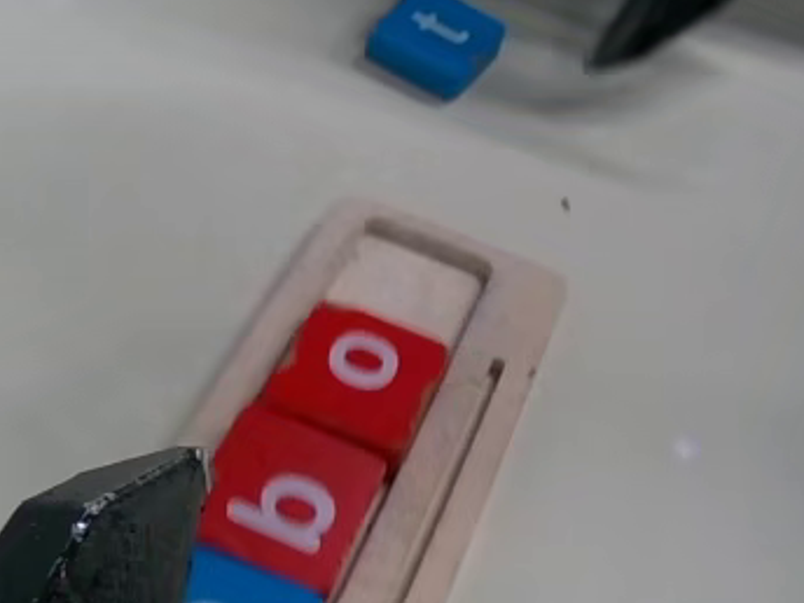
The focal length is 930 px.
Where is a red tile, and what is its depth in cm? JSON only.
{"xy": [358, 375], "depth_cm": 19.5}
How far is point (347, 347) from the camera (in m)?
0.198
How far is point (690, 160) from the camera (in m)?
0.259
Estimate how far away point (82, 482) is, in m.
0.085
